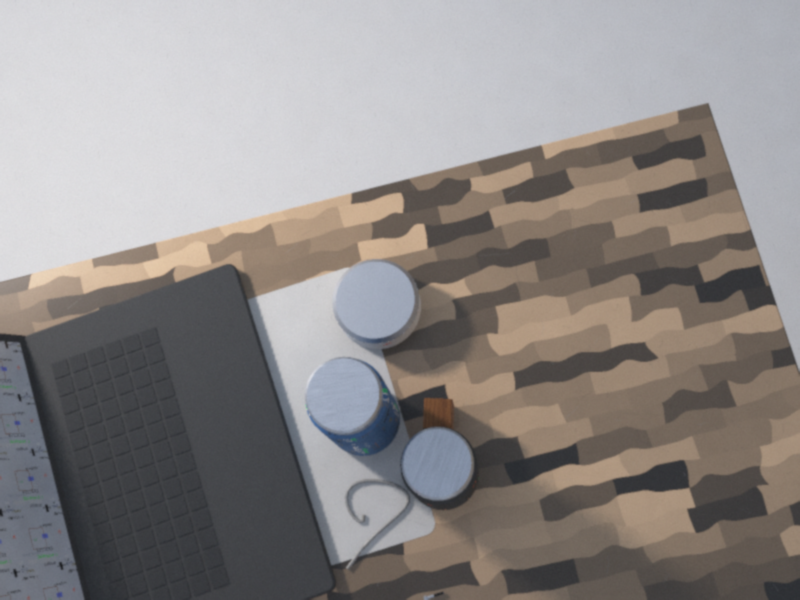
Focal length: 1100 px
Prompt: Please give distance of the block at (438,413) from the can at (376,303).
[A] 6.2 centimetres
[B] 12.4 centimetres
Response: B

Prompt: How far off is the can at (376,303) from whoever took this picture?
[A] 106.2 centimetres
[B] 222.9 centimetres
[C] 50.6 centimetres
[D] 467.8 centimetres
Response: A

Prompt: Give me the range from the camera to the block at (438,413).
[A] 189.5 centimetres
[B] 102.2 centimetres
Response: B

Prompt: The spot at (390,421) is how far from the camera?
[A] 36.1 centimetres
[B] 164.2 centimetres
[C] 99.1 centimetres
[D] 59.8 centimetres
Response: C

Prompt: What's the range from the camera to the jar at (352,406)?
[A] 44.6 centimetres
[B] 92.4 centimetres
[C] 132.9 centimetres
[D] 64.2 centimetres
Response: B

Prompt: Depth estimate for the spot at (247,344), please.
[A] 65.2 centimetres
[B] 39.1 centimetres
[C] 108.8 centimetres
Response: C

Prompt: How far into the scene is the spot at (765,74), counting from the camera?
[A] 286.0 centimetres
[B] 402.1 centimetres
[C] 203.4 centimetres
Response: C

Prompt: Depth estimate for the spot at (467,571), please.
[A] 102.5 centimetres
[B] 203.5 centimetres
Response: A

